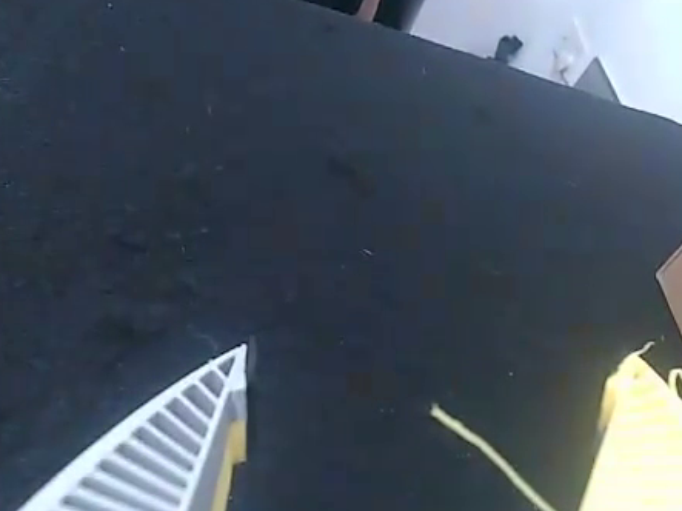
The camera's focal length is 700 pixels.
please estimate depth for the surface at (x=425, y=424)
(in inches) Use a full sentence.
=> The distance from the camera to the surface at (x=425, y=424) is 10 inches.
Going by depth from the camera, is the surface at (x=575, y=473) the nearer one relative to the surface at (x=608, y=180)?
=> Yep.
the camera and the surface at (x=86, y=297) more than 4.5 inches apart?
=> Yep.
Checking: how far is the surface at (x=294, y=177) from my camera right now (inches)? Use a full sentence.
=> From the viewpoint of this photo, the surface at (x=294, y=177) is 13 inches away.
